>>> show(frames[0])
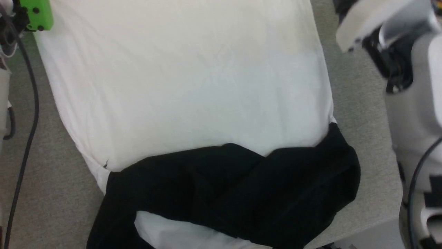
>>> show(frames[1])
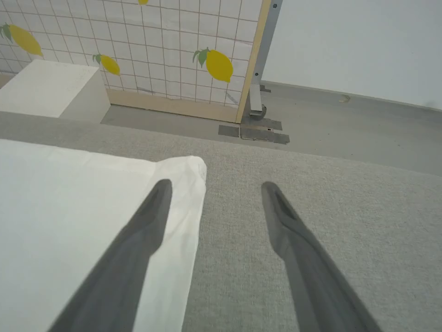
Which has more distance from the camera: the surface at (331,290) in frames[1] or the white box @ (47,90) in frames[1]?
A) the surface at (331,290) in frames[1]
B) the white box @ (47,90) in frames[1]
B)
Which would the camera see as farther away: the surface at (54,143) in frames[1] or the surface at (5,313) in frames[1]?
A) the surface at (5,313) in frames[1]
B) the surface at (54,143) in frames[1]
B)
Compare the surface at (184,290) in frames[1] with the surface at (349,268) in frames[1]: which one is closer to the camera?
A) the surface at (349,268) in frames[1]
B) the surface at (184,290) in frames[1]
B)
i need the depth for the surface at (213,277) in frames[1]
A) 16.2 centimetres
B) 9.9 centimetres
A)
